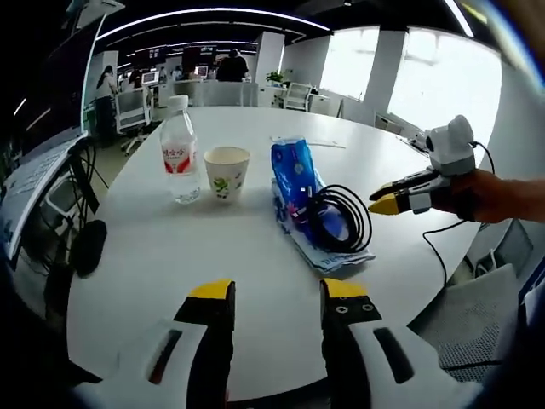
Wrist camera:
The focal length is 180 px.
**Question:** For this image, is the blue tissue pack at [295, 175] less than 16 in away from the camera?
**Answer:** yes

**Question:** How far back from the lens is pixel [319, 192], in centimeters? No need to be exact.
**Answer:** roughly 28 cm

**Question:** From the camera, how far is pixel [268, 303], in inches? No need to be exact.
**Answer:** roughly 7 in

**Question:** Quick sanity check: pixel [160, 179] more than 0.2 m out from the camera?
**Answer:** yes

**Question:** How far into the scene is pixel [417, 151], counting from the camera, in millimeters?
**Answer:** roughly 1108 mm

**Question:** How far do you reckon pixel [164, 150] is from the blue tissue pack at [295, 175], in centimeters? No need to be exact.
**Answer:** roughly 21 cm

